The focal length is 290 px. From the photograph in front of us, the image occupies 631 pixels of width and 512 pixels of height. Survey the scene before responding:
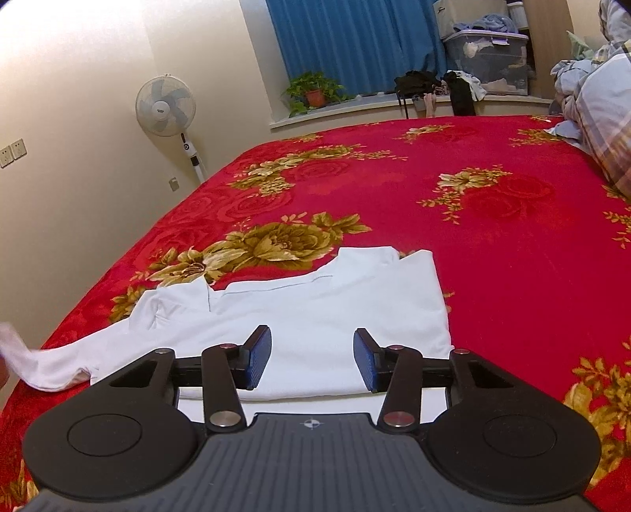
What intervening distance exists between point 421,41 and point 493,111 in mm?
905

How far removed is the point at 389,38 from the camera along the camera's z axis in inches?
70.46

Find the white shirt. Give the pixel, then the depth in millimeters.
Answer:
(315, 315), 343 millimeters

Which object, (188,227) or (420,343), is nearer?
(420,343)

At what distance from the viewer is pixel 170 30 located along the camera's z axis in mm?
1471

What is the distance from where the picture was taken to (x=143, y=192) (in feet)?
5.538

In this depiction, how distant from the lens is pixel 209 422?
55mm

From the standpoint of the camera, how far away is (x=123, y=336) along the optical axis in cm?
38.9

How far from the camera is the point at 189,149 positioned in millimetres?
1821

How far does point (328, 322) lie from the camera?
0.327 m

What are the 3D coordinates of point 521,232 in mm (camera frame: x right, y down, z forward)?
(348, -52, 403)

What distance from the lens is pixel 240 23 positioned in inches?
56.39

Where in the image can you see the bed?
[493,244]

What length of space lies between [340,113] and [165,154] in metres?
1.262

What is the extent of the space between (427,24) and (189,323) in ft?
8.501

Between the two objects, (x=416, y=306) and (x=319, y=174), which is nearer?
(x=416, y=306)

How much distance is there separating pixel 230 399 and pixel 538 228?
0.537 metres

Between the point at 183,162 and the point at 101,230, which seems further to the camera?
the point at 183,162

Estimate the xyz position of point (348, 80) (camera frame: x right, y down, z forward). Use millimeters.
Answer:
(299, -1518, 2100)
